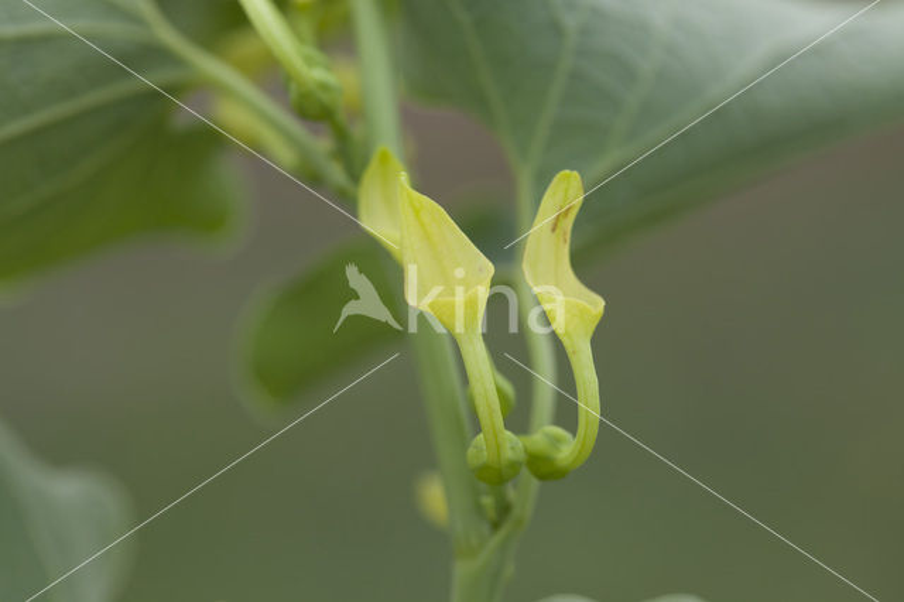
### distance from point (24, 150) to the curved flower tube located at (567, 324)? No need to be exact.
about 7 cm

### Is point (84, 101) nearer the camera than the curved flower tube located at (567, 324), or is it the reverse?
the curved flower tube located at (567, 324)

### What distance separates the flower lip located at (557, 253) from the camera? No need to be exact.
about 12 cm

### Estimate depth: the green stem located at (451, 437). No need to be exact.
about 14 cm

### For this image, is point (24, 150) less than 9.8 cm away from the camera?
no

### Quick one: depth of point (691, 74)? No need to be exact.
about 16 cm

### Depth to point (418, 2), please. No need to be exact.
about 16 cm

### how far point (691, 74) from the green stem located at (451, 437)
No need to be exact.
about 5 cm

